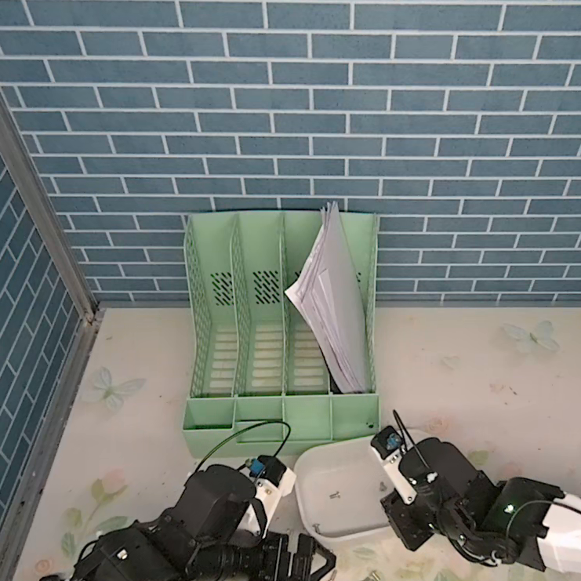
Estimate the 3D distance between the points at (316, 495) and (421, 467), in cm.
37.6
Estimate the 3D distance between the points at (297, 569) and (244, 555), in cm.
6.1
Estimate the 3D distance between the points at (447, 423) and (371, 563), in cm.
29.3
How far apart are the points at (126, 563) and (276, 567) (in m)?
0.171
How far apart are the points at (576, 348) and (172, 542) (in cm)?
90.8
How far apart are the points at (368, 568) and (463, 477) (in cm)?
33.9
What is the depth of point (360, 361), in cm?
109.3
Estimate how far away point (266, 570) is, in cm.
63.9
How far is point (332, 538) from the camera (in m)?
0.841
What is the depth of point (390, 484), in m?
0.962
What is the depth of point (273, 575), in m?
0.630
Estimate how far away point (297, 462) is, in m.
0.921
